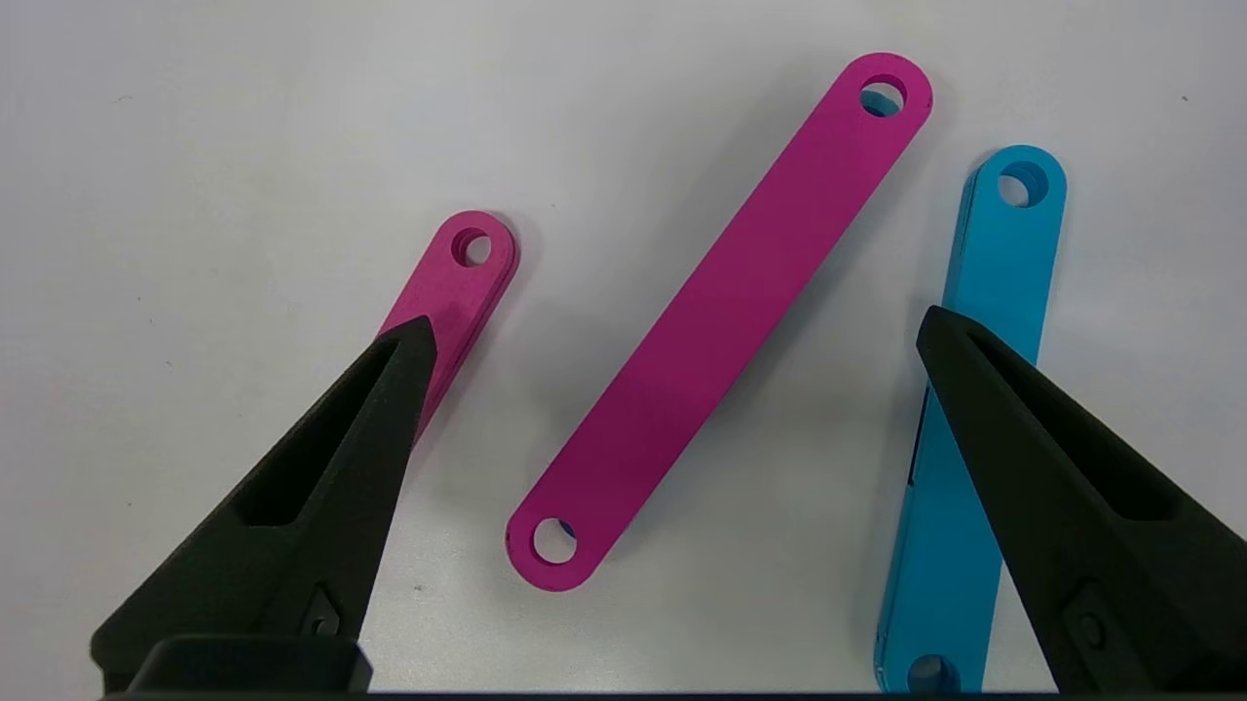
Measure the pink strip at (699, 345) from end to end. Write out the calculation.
Physical size ≈ 13.1 cm
Edges: (526, 578), (910, 62)
Size in pixels = √((910 - 526)² + (578 - 62)²) = 643 px
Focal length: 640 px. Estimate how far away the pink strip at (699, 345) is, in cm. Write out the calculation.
Distance from the camera = focal length · physical size / size in pixels = 640 · 13.1 / 643 = 13.0 cm
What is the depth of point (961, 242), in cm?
13.3
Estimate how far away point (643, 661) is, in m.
0.134
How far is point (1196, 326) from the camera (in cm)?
13.2
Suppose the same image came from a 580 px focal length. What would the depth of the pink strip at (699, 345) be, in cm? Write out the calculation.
Distance from the camera = focal length · physical size / size in pixels = 580 · 13.1 / 643 = 11.8 cm
